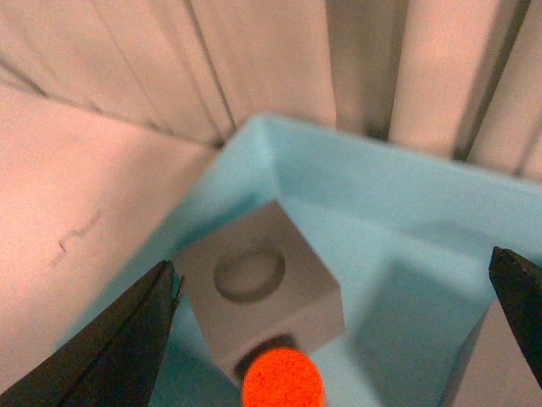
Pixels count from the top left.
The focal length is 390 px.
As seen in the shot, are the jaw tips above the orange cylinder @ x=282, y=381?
yes

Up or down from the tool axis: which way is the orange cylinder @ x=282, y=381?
down

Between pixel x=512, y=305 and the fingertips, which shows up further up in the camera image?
the fingertips

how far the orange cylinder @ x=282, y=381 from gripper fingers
~5.9 inches

